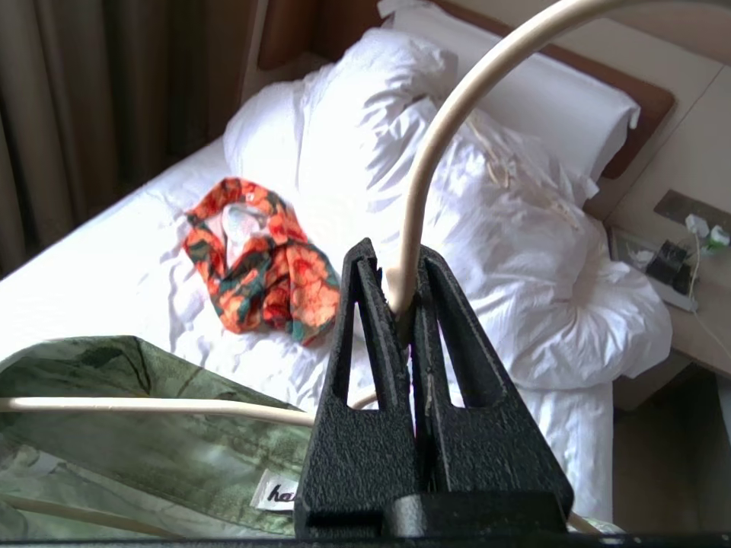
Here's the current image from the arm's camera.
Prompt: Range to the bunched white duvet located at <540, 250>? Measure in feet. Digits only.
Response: 3.2

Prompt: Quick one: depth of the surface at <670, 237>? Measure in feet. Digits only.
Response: 5.5

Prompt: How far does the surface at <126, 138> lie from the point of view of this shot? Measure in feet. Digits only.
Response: 6.0

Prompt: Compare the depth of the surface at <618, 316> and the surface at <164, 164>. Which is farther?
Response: surface at <164, 164>

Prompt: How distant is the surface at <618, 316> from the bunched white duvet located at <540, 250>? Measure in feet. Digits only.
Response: 0.9

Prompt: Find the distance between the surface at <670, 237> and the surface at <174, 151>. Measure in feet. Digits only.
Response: 6.3

